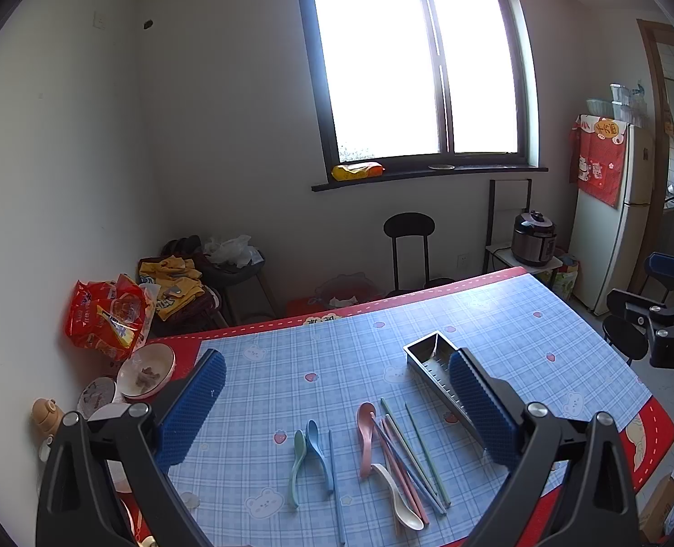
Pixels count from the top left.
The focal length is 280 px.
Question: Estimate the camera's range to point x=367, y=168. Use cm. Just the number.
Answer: 128.9

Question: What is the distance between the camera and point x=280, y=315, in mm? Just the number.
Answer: 1523

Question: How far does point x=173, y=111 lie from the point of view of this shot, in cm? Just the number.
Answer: 100.3

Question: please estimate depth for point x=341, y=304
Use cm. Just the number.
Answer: 143.9

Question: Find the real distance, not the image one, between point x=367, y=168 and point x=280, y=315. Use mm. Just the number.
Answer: 905

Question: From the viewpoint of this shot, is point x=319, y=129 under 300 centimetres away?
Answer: yes

